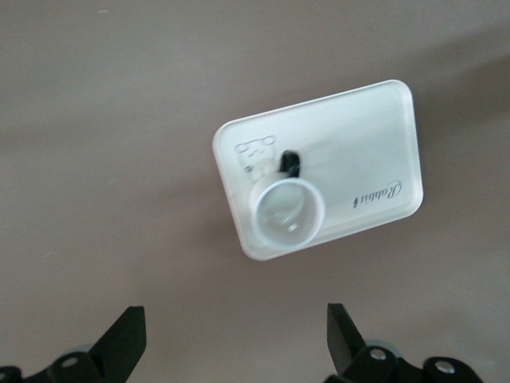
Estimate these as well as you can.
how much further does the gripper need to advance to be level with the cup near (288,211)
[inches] About 12.8 inches.
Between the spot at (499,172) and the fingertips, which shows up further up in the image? The spot at (499,172).
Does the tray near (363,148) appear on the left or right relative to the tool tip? Right.
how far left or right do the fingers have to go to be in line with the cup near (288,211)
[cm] Right by 5.9 centimetres.
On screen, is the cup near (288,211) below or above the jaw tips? Above.
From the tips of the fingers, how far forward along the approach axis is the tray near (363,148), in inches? About 12.9 inches.
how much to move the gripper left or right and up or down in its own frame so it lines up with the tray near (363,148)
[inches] Right by 6.9 inches, up by 4.2 inches.
